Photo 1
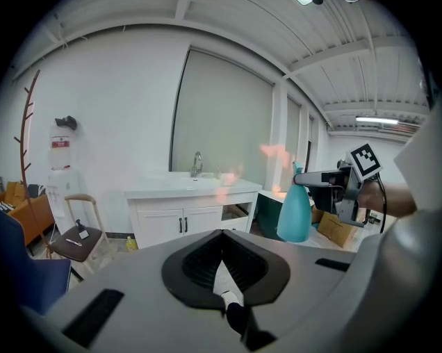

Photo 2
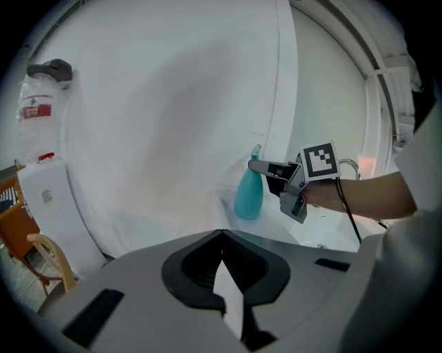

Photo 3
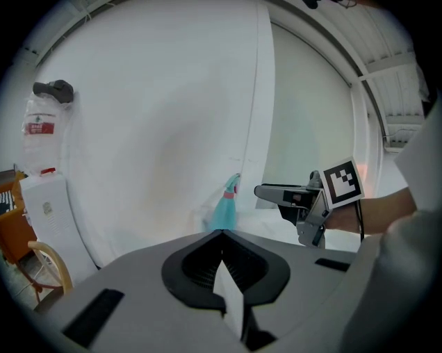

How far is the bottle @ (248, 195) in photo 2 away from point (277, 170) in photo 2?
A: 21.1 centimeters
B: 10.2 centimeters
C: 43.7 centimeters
B: 10.2 centimeters

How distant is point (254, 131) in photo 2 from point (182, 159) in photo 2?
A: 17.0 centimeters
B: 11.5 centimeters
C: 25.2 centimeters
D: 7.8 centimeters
C: 25.2 centimeters

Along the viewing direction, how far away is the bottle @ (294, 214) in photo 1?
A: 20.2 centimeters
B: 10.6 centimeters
A: 20.2 centimeters

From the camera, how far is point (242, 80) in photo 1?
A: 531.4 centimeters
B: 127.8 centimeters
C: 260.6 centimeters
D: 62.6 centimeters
B: 127.8 centimeters

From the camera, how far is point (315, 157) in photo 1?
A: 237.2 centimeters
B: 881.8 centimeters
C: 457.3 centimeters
A: 237.2 centimeters

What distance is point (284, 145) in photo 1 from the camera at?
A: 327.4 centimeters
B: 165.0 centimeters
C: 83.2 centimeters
B: 165.0 centimeters

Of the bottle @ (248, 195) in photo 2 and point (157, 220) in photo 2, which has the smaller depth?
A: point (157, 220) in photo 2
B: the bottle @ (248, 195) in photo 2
B: the bottle @ (248, 195) in photo 2

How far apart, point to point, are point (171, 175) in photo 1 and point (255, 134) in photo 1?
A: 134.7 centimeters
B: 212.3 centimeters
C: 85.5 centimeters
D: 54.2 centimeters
A: 134.7 centimeters

